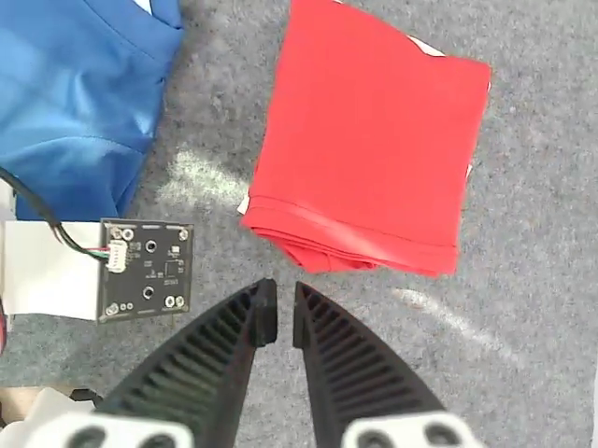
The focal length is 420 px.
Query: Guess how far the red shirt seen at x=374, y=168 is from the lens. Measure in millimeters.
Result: 264 millimeters.
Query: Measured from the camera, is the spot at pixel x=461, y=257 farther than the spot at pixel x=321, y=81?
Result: Yes.
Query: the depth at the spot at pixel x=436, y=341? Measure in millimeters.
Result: 350 millimeters.
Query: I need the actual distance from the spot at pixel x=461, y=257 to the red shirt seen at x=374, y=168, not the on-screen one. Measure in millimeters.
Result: 140 millimeters.
